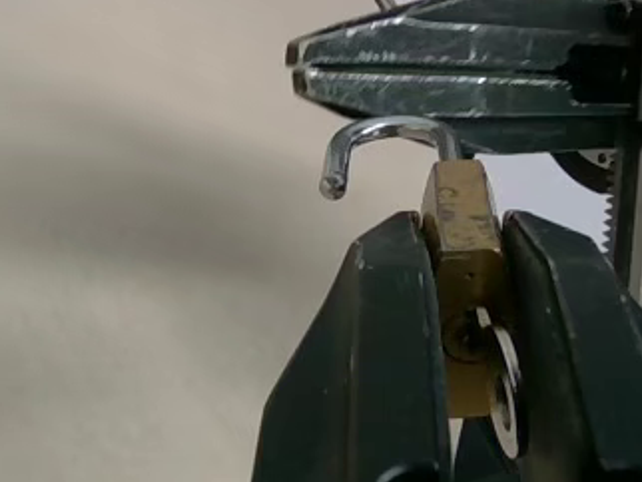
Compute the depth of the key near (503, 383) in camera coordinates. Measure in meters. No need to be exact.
0.08 meters
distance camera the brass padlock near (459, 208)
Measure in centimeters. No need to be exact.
10 centimeters
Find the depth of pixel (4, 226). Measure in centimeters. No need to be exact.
24 centimeters
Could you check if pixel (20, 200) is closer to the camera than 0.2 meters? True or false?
false
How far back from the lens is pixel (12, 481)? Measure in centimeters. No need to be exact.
21 centimeters
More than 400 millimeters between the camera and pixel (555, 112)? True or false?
false
